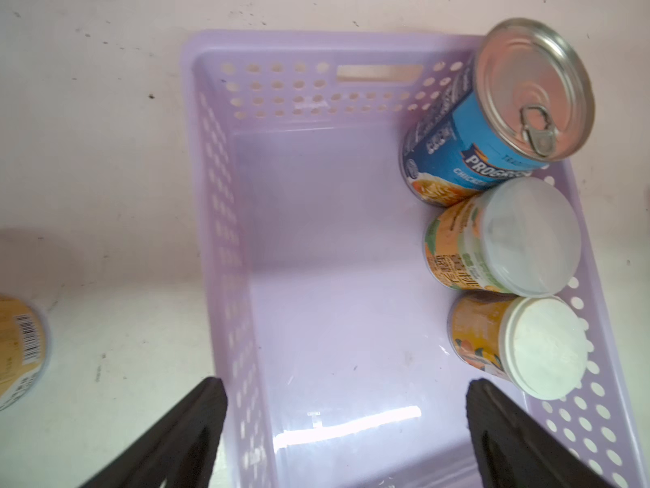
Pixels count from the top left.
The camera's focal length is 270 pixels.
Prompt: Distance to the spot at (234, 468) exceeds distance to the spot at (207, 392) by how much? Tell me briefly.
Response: The extra depth of the spot at (234, 468) over the spot at (207, 392) is 0.05 meters.

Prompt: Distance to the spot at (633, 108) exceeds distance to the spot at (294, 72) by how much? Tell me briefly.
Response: The extra depth of the spot at (633, 108) over the spot at (294, 72) is 0.13 meters.

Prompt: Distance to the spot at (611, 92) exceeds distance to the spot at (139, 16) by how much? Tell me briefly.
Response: The extra depth of the spot at (611, 92) over the spot at (139, 16) is 0.08 meters.

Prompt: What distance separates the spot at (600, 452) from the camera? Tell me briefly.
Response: The distance between the lens and the spot at (600, 452) is 0.19 meters.

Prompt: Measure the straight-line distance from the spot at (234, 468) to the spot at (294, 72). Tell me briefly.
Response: The distance separating the spot at (234, 468) and the spot at (294, 72) is roughly 0.21 meters.

